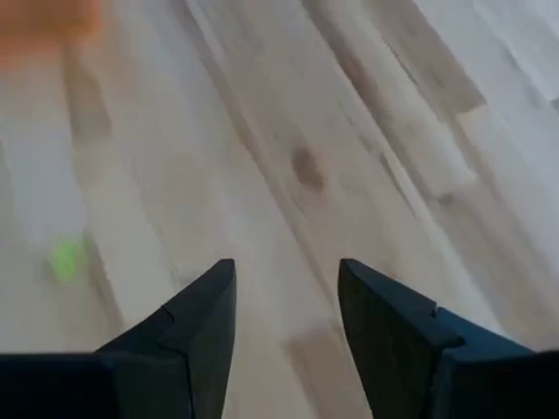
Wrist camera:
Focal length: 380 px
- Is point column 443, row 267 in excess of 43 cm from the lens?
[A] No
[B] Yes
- [A] No
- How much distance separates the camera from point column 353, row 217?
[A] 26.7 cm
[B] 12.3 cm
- [A] 26.7 cm
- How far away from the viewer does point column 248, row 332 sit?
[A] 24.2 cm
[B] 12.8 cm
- [A] 24.2 cm
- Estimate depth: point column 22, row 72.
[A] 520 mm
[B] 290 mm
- [B] 290 mm
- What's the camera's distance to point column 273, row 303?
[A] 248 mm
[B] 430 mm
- [A] 248 mm
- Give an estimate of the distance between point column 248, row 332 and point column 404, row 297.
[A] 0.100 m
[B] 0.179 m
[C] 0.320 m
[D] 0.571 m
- [B] 0.179 m
